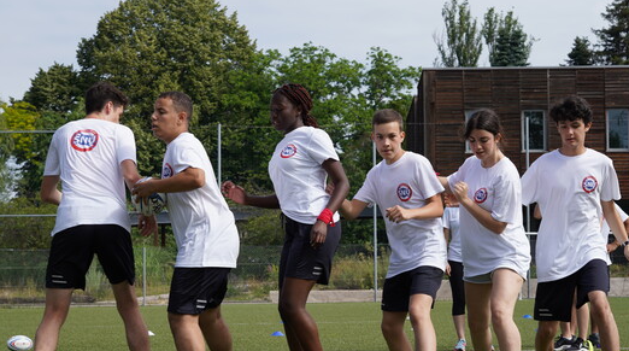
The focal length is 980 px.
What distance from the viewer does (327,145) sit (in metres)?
6.12

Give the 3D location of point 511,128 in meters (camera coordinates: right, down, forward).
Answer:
(6.50, -1.55, 32.43)

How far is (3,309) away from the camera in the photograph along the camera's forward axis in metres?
23.8

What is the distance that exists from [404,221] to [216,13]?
5060 cm

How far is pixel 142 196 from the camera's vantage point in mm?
5797

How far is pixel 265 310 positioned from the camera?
2076 cm

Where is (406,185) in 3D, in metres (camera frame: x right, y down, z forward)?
(0.59, 0.06, 6.25)

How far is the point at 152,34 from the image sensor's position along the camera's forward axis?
5090cm

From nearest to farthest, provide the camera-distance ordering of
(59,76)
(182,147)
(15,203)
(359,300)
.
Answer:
(182,147) → (359,300) → (15,203) → (59,76)

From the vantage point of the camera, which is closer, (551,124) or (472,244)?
(472,244)

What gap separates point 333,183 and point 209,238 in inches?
35.3

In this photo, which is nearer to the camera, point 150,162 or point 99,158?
point 99,158

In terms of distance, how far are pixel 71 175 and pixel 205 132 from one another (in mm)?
21649

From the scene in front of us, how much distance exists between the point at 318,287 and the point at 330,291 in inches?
17.7

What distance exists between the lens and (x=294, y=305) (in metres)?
5.98

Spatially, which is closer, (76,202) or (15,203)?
(76,202)

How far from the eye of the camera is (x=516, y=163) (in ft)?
99.7

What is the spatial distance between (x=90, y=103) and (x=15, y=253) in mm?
19311

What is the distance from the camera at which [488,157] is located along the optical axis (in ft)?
20.6

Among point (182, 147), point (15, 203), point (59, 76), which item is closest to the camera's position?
point (182, 147)

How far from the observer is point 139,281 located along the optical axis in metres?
25.1

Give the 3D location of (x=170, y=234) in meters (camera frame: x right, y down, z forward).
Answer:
(-4.24, 1.74, 29.01)

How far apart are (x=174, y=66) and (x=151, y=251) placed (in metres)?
25.8
